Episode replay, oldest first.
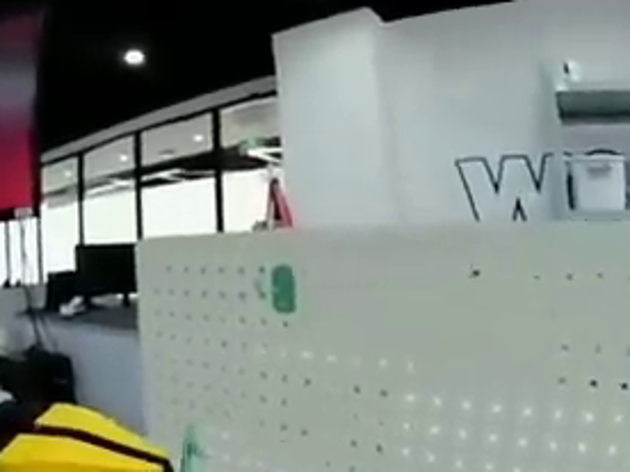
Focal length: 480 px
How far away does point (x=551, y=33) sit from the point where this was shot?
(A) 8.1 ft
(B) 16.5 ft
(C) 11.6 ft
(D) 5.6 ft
A
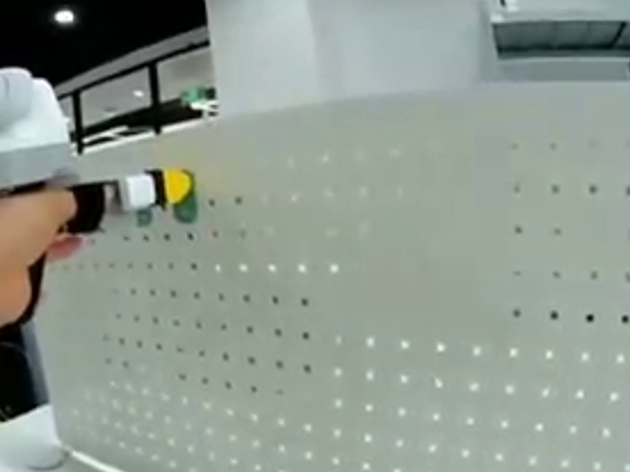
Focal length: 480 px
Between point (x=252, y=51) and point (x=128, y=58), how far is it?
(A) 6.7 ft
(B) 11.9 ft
A
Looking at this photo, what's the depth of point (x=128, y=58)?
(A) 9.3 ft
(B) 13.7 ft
B
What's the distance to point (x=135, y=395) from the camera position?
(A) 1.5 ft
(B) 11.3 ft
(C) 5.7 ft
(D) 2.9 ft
A
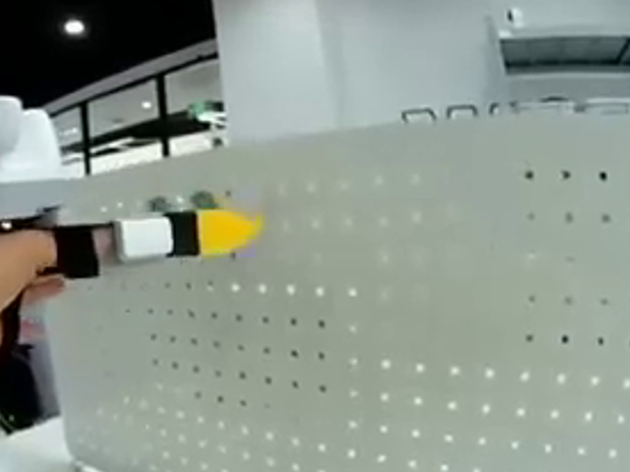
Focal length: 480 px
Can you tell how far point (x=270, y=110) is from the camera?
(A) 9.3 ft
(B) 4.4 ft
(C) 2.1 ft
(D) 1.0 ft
A
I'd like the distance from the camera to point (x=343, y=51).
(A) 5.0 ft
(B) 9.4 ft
B
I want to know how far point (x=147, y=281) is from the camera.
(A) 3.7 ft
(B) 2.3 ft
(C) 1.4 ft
C
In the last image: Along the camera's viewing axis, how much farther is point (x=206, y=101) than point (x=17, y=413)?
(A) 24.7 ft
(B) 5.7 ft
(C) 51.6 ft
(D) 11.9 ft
B
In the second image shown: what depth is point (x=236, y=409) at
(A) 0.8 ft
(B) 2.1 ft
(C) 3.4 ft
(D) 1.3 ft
D
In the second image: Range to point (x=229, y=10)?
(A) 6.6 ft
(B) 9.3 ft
B
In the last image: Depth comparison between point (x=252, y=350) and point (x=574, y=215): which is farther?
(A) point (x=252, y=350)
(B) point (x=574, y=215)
A
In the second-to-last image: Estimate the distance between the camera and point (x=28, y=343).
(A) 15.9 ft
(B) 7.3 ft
B
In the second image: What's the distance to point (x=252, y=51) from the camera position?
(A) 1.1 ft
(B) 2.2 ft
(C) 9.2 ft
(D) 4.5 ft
C
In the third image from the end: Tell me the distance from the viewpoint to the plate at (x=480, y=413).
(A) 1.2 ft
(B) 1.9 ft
A
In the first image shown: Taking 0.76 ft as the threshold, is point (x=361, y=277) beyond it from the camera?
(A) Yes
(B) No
A
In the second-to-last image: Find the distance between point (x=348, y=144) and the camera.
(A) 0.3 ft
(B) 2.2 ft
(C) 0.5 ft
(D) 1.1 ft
D
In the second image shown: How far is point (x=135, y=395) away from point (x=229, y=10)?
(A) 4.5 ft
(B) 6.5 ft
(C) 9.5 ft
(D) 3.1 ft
C
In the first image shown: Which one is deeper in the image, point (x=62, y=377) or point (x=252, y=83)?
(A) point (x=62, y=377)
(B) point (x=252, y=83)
B
